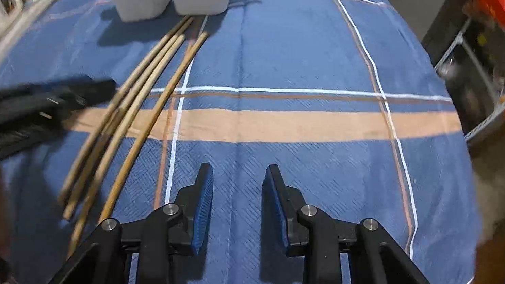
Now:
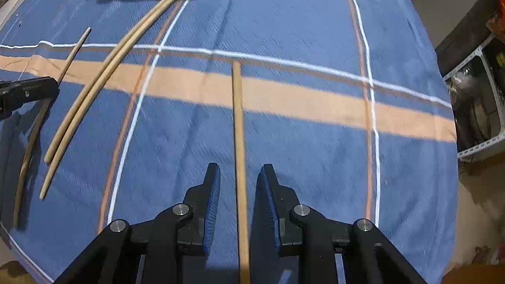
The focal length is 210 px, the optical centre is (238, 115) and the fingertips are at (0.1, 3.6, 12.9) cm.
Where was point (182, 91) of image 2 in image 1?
[218, 132]
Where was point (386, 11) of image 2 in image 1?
[379, 26]
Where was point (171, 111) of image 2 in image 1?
[211, 154]
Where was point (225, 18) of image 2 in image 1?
[241, 54]
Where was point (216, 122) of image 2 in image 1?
[261, 159]
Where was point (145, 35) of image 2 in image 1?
[161, 78]
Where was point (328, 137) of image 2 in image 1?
[362, 153]
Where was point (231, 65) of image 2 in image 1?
[261, 100]
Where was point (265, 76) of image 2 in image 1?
[296, 107]
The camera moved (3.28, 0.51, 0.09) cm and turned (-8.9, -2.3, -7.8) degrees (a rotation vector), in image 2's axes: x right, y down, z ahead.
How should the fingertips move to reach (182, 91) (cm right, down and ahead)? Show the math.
Same point in image 1: (218, 132)
Lens distortion: small
With the camera's turn undone = (218, 132) rotated by (8.9, 2.3, 7.8) degrees = (227, 97)
Disparity in x = 227 - 182 = 45 px
Pixels from centre = 227 - 238 = -11 px
Depth = (focal length * move right - pixels from centre * move ahead) / disparity = (210 * 3.28 - (-11) * 0.09) / 45 = (688.8 - (-0.99)) / 45 = 689.79 / 45 = 15.3 cm
Right of the camera = (x - centre x) * depth / focal length = (182 - 238) * 15.3 / 210 = -4.1 cm
Down from the camera = (y - centre y) * depth / focal length = (91 - 115) * 15.3 / 210 = -1.7 cm
From the fingertips = (right, down, depth) - fingertips = (-4.1, -1.7, 15.3) - (0.1, 3.6, 12.9) = (-4.2, -5.3, 2.4) cm
Between the fingers? no
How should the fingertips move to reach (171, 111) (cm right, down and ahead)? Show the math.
Same point in image 1: (211, 154)
Lens distortion: small
With the camera's turn undone = (211, 154) rotated by (8.9, 2.3, 7.8) degrees = (217, 118)
Disparity in x = 217 - 171 = 46 px
Pixels from centre = 217 - 238 = -21 px
Depth = (focal length * move right - pixels from centre * move ahead) / disparity = (210 * 3.28 - (-21) * 0.09) / 46 = (688.8 - (-1.89)) / 46 = 690.69 / 46 = 15.0 cm
Right of the camera: about -5.0 cm
Down from the camera: about -0.3 cm
From the fingertips = (right, down, depth) - fingertips = (-5.0, -0.3, 15.0) - (0.1, 3.6, 12.9) = (-5.1, -3.9, 2.1) cm
Between the fingers? no
